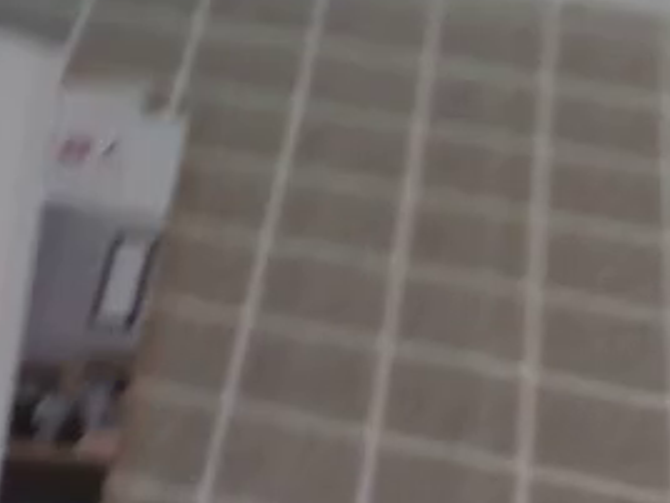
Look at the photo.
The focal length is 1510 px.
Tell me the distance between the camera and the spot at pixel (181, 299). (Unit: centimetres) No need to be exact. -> ~53 centimetres
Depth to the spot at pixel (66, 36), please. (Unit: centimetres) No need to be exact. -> ~63 centimetres
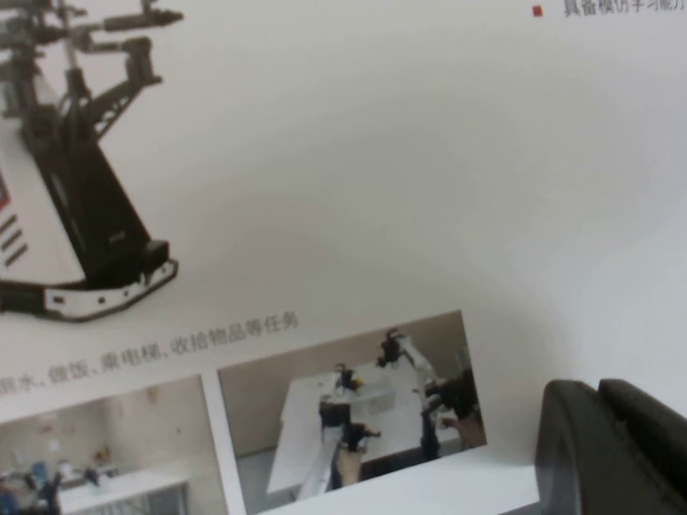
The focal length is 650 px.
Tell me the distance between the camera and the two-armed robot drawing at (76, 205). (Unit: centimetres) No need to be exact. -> ~12 centimetres
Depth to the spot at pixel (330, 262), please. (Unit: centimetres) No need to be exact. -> ~13 centimetres
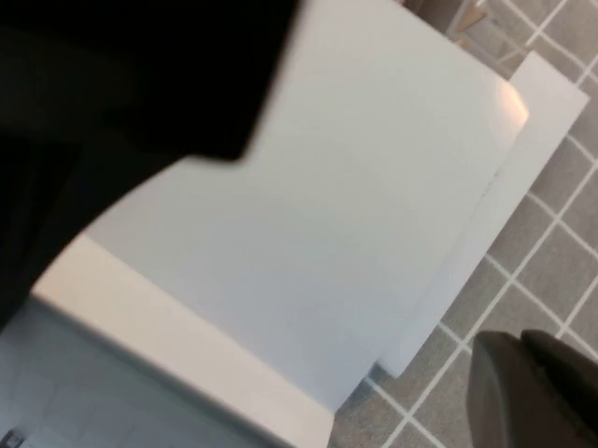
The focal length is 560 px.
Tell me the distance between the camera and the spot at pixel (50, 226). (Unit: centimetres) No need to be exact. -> ~8 centimetres
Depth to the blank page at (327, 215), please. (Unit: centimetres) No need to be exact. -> ~29 centimetres
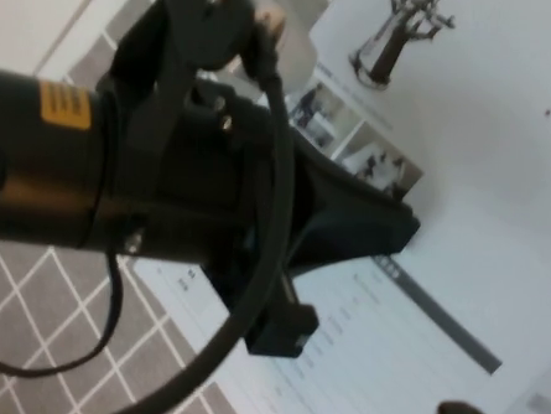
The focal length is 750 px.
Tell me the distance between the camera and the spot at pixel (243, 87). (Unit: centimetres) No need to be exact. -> ~42 centimetres
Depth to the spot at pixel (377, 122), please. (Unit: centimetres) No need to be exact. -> ~39 centimetres
